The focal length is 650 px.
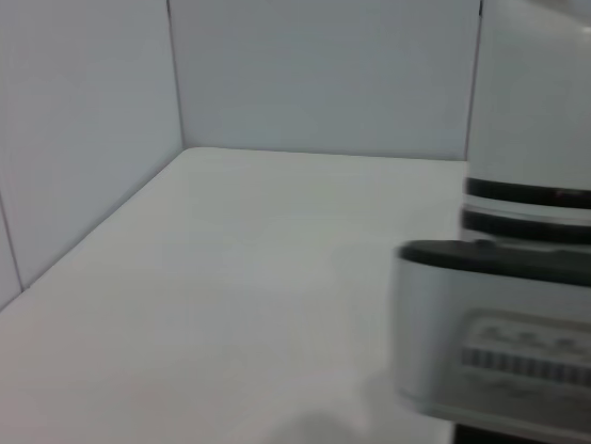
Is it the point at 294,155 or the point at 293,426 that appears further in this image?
the point at 294,155

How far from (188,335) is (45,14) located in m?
0.32

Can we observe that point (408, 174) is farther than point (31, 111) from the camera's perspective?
Yes

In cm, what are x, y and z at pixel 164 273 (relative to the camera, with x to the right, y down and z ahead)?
(-12.6, 5.0, 62.5)

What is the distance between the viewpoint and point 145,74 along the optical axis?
2.626 feet

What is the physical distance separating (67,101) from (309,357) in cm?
35.1

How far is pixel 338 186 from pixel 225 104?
0.21 m

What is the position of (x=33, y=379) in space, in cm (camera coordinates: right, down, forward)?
(-19.7, 11.8, 49.0)

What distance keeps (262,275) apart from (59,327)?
0.19m

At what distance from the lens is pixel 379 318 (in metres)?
0.56

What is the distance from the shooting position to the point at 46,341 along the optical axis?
0.53m

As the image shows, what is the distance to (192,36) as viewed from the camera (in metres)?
0.86

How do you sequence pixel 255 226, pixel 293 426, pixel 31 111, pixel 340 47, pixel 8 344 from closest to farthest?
pixel 293 426 < pixel 8 344 < pixel 31 111 < pixel 255 226 < pixel 340 47

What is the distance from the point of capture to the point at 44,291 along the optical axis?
0.60 m

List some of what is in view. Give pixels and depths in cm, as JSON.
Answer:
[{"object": "tabletop", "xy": [218, 312], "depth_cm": 56.5}]

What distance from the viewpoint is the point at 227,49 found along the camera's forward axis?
2.821 ft

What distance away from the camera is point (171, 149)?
894 millimetres

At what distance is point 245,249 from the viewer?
667 mm
